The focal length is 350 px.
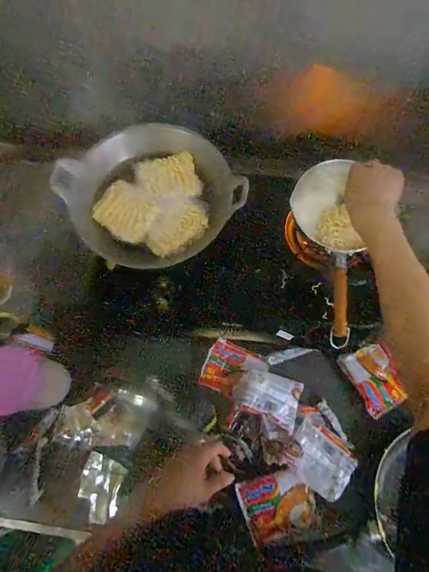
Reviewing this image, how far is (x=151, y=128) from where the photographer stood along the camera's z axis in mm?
667

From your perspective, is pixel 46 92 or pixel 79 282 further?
pixel 79 282

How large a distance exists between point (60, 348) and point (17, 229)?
0.243m

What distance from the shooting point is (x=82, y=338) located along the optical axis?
720 mm

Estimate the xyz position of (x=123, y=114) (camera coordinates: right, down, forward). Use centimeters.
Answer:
(-16.5, -31.2, 64.2)

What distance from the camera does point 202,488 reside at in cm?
65.1

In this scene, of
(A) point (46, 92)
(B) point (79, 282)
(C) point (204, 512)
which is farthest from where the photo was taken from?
(B) point (79, 282)

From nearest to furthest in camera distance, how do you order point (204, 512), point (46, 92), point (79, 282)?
1. point (46, 92)
2. point (204, 512)
3. point (79, 282)

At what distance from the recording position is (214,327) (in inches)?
28.15

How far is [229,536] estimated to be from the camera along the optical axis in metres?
0.614

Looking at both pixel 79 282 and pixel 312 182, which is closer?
pixel 312 182

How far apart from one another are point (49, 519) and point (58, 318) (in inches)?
14.43

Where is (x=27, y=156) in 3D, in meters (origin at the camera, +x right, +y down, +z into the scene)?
(-0.313, -0.218, 0.591)

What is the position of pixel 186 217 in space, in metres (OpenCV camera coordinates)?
(-0.053, -0.129, 0.662)

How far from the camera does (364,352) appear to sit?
2.280 ft

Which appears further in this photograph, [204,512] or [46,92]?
[204,512]

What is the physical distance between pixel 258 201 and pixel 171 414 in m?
0.449

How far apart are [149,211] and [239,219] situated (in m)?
0.174

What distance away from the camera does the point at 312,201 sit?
649 millimetres

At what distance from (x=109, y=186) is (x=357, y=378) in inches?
24.20

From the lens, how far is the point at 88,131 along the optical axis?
2.074 feet

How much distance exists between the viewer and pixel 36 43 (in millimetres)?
520

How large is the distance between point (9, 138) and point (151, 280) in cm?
34.2
